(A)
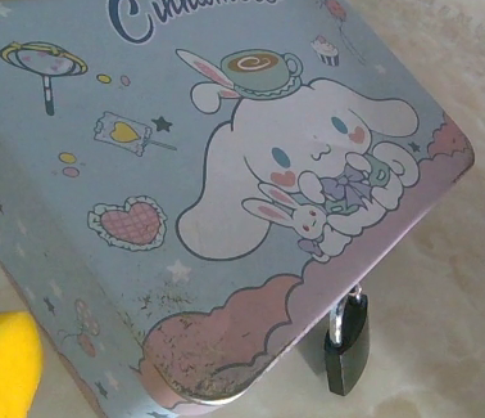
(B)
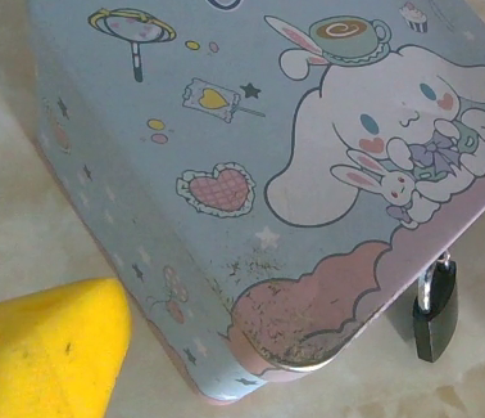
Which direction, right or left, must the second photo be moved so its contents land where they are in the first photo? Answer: left
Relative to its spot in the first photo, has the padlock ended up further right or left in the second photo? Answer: right
